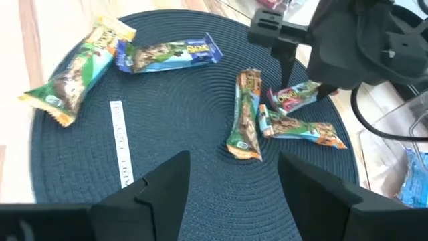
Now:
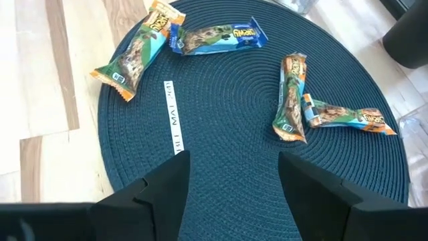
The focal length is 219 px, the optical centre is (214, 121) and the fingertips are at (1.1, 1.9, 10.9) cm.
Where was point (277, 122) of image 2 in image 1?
[231, 140]
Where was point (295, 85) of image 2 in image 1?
[249, 101]
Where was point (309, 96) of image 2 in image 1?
[264, 107]
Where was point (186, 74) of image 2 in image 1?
[136, 93]
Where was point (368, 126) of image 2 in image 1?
[320, 139]
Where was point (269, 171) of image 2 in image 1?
[225, 192]
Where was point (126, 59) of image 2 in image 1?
[63, 80]
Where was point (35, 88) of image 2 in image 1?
out of view
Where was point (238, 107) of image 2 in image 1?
[192, 126]
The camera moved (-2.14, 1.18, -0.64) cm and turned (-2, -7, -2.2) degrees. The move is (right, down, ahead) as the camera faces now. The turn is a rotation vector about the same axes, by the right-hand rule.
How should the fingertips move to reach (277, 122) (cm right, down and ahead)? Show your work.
Same point in image 1: (231, 140)
Lens distortion: small
Corrected for the turn = (231, 140) rotated by (2, 7, 2.2) degrees = (258, 134)
Parallax in x = 258 - 277 = -19 px
Pixels from centre = 258 - 214 = 44 px
Depth = (focal length · move right - pixels from centre · move ahead) / parallax = (219 · (-2.14) - 44 · (-0.64)) / (-19) = (-468.66 - (-28.16)) / (-19) = -440.5 / (-19) = 23.2 cm
Right of the camera = (x - centre x) · depth / focal length = (277 - 214) · 23.2 / 219 = 6.7 cm
Down from the camera = (y - centre y) · depth / focal length = (122 - 121) · 23.2 / 219 = 0.1 cm
From the fingertips = (right, down, depth) - fingertips = (6.7, 0.1, 23.2) - (1.1, 1.9, 10.9) = (5.6, -1.8, 12.3) cm
Between the fingers? no
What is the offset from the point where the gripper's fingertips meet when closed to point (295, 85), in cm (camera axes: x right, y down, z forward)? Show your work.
Same point in image 1: (249, 101)
Lens distortion: small
Corrected for the turn = (249, 101) rotated by (2, 7, 2.2) degrees = (278, 95)
Parallax in x = 278 - 295 = -17 px
Pixels from centre = 278 - 214 = 64 px
Depth = (focal length · move right - pixels from centre · move ahead) / parallax = (219 · (-2.14) - 64 · (-0.64)) / (-17) = (-468.66 - (-40.96)) / (-17) = -427.7 / (-17) = 25.2 cm
Right of the camera = (x - centre x) · depth / focal length = (295 - 214) · 25.2 / 219 = 9.3 cm
Down from the camera = (y - centre y) · depth / focal length = (85 - 121) · 25.2 / 219 = -4.1 cm
From the fingertips = (right, down, depth) - fingertips = (9.3, -4.1, 25.2) - (1.1, 1.9, 10.9) = (8.2, -6.0, 14.3) cm
Between the fingers? no
